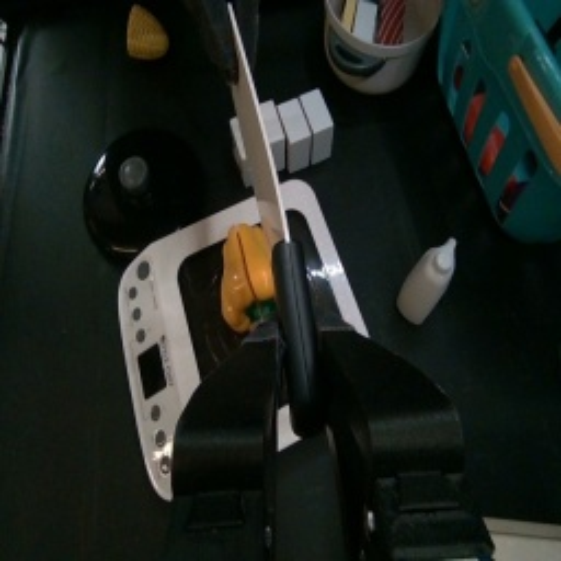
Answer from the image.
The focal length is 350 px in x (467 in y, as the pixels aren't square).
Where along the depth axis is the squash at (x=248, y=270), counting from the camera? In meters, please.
It's roughly 0.257 meters from the lens.
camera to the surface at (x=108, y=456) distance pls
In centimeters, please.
28.6 centimeters from the camera.
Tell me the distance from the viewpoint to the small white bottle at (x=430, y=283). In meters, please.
The depth is 0.278 meters.
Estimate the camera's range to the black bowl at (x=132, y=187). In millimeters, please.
It's 335 millimeters away.
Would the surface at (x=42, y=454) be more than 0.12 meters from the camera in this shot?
yes
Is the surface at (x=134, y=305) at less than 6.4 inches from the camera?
no
